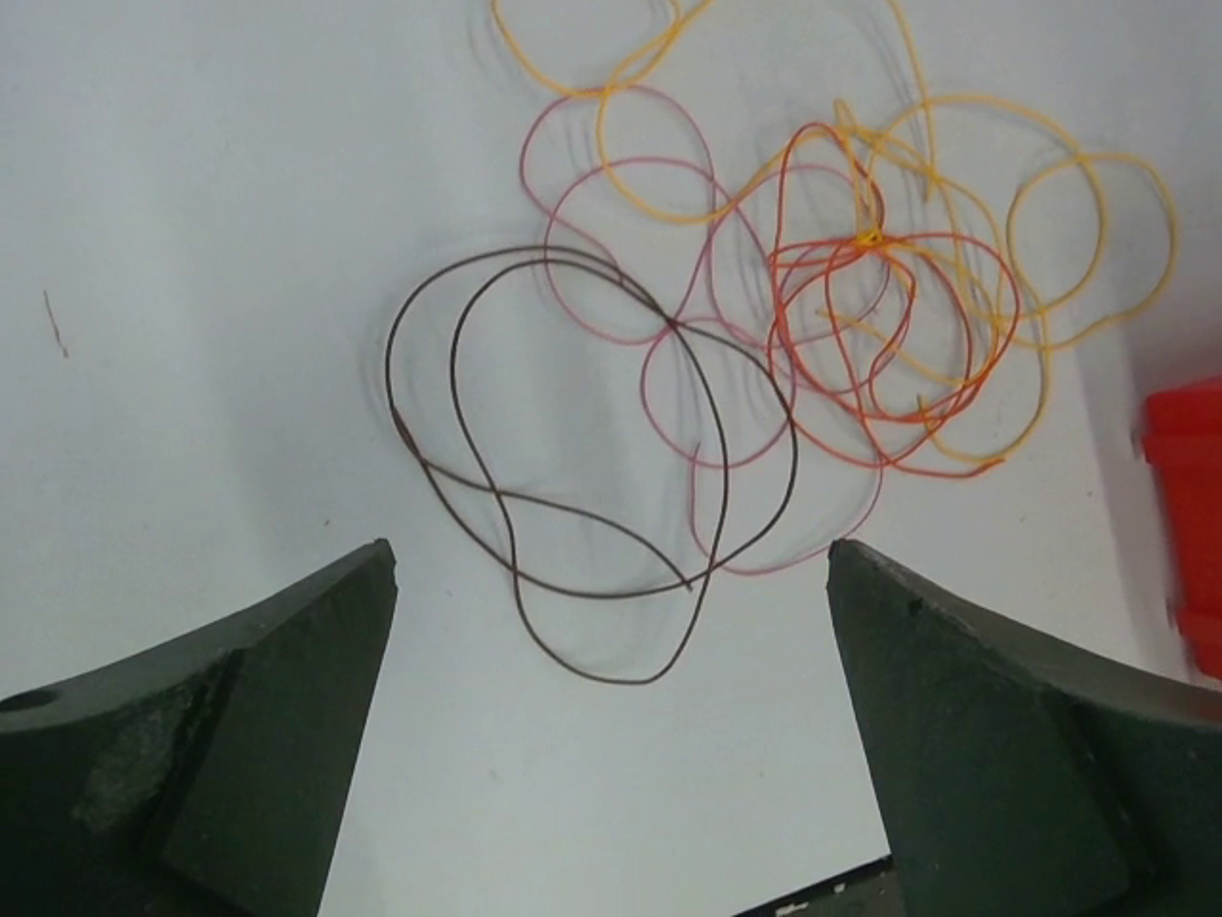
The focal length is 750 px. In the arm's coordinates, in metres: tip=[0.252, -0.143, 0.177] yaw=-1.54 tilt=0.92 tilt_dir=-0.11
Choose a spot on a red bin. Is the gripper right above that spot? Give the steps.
Red bin: at (1180, 415)
Where the gripper would land: (540, 515)
Error right in the picture ≈ 0.303 m
Error up in the picture ≈ 0.044 m
Picture right, in the arm's axes = (cos(yaw), sin(yaw)) = (cos(-1.54), sin(-1.54)) = (0.031, -1.000)
Picture up, in the arm's axes = (-sin(yaw), cos(yaw)) = (1.000, 0.031)
Move = error right × picture right + error up × picture up = 0.303 × (0.031, -1.000) + 0.044 × (1.000, 0.031) = (0.053, -0.302) m
New position = tip + move = (0.252, -0.143) + (0.053, -0.302) = (0.305, -0.445) m
Length of the move = √(0.053² + (-0.302)²) = 0.307 m
Lined up (within 0.02 m)? 0.307 ≥ 0.02, so no
